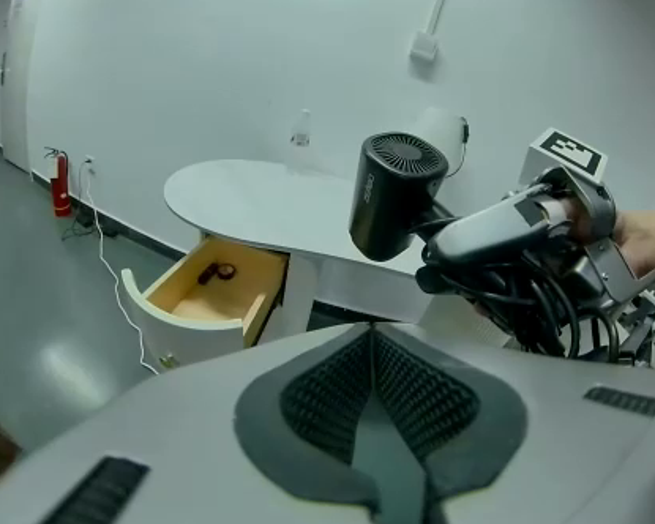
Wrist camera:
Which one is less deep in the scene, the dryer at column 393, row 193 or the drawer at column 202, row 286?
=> the dryer
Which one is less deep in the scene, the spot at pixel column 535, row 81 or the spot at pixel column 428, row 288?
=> the spot at pixel column 428, row 288
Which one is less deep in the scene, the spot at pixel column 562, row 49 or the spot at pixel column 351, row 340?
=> the spot at pixel column 351, row 340
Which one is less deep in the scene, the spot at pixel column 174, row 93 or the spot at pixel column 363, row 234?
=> the spot at pixel column 363, row 234
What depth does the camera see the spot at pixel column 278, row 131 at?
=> ~84.9 centimeters
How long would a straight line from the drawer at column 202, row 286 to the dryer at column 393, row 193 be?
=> ~60.7 centimeters
